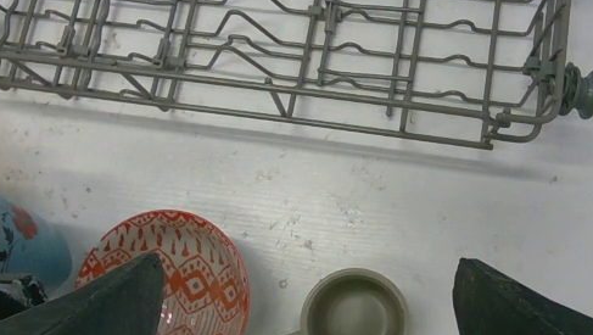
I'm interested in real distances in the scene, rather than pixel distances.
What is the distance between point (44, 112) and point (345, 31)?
0.255 meters

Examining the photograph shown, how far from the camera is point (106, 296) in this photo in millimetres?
110

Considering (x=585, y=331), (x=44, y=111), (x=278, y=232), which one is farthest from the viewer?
(x=44, y=111)

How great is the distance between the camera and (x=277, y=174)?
40.3cm

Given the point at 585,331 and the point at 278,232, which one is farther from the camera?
the point at 278,232

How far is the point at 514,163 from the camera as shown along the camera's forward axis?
1.245 ft

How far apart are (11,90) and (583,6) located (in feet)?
1.531

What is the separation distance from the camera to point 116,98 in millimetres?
424

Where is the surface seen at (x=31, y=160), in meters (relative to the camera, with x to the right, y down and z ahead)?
(-0.214, -0.005, 0.435)

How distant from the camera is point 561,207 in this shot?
36.6 cm

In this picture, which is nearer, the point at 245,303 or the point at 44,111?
the point at 245,303

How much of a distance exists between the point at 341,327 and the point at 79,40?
12.54 inches

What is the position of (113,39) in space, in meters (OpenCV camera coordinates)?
(-0.151, -0.106, 0.452)

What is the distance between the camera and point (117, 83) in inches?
17.42

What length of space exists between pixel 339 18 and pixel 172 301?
251 millimetres

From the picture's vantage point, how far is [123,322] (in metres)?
0.118

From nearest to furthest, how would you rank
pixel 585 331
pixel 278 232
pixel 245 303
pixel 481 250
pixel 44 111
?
pixel 585 331
pixel 245 303
pixel 481 250
pixel 278 232
pixel 44 111

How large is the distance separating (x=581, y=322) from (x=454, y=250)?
0.285 metres

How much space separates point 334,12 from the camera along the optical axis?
0.422 meters

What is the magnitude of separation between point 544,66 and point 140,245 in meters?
0.286

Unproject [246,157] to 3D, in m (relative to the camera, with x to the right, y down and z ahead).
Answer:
(-0.038, -0.007, 0.410)

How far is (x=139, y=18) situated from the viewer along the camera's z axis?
17.81 inches

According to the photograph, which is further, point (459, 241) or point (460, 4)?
point (460, 4)
